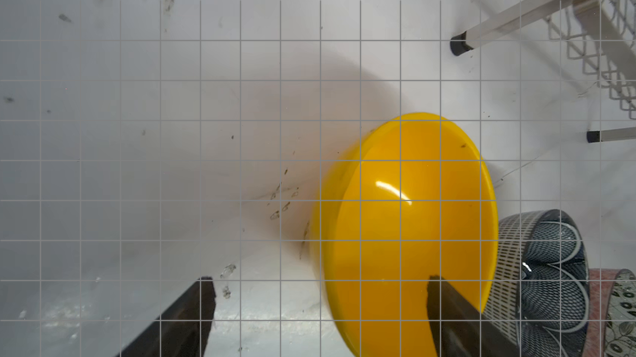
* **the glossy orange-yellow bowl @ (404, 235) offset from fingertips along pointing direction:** 7 cm
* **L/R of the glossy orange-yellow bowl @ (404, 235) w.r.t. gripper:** right
